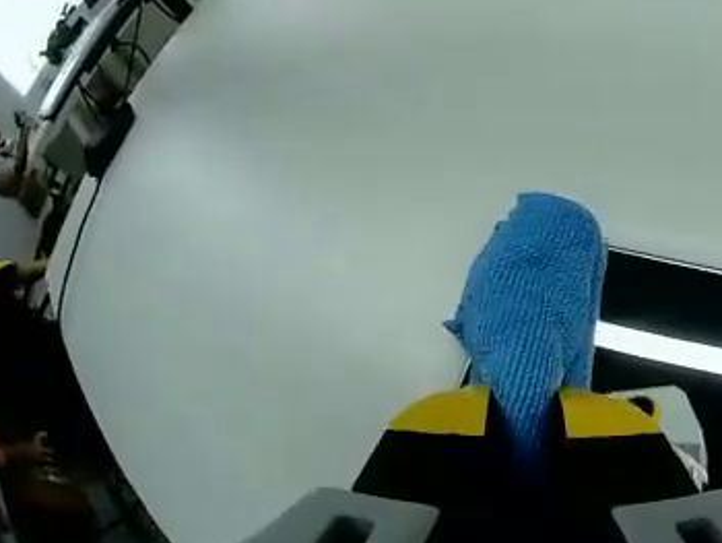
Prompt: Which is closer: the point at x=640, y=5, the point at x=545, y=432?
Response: point at x=545, y=432

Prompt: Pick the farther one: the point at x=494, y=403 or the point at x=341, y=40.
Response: point at x=341, y=40

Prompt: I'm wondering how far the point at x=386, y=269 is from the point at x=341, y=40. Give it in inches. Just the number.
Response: 7.0

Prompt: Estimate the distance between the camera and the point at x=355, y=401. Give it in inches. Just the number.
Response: 6.7

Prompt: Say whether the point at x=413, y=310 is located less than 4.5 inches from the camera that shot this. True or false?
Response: False

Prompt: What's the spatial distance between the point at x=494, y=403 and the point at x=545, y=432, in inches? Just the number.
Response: 0.5

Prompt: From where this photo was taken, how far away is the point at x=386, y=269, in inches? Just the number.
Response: 7.1

